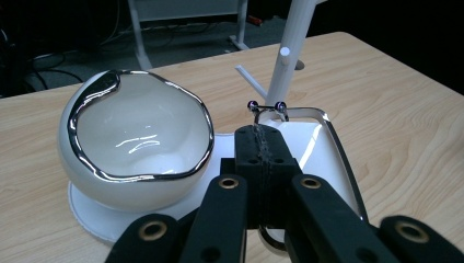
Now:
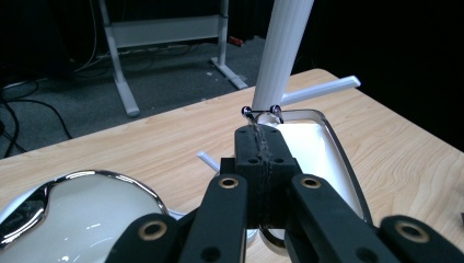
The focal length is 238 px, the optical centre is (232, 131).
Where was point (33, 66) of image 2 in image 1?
[61, 38]
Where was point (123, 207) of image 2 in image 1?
[169, 113]
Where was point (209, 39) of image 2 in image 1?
[228, 18]
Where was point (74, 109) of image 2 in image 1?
hidden
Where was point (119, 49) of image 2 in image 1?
[142, 24]
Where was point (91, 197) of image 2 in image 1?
[143, 100]
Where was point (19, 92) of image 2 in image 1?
[47, 63]
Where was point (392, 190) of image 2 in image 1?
[410, 132]
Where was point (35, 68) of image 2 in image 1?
[63, 40]
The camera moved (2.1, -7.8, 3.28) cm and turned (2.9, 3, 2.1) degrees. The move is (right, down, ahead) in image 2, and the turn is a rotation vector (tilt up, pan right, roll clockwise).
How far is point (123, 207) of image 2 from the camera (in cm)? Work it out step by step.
Same point in image 1: (169, 113)
Lens distortion: small
Without the rotation = (169, 113) rotated by (-2.9, -3, -2.1) degrees = (155, 127)
Disparity in y = 127 - 207 = -80 px
Pixels from centre = 127 - 131 = -4 px
Depth = (focal length * move down - pixels from centre * move ahead) / disparity = (238 * (-7.8) - (-4) * 3.28) / (-80) = (-1856.4 - (-13.12)) / (-80) = -1843.28 / (-80) = 23.0 cm
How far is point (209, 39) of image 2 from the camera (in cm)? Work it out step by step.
Same point in image 1: (228, 18)
Lens distortion: small
Without the rotation = (228, 18) rotated by (-2.9, -3, -2.1) degrees = (212, 33)
Disparity in y = 33 - 39 = -6 px, too small to triangulate
Depth by eye ≈ 201.9 cm
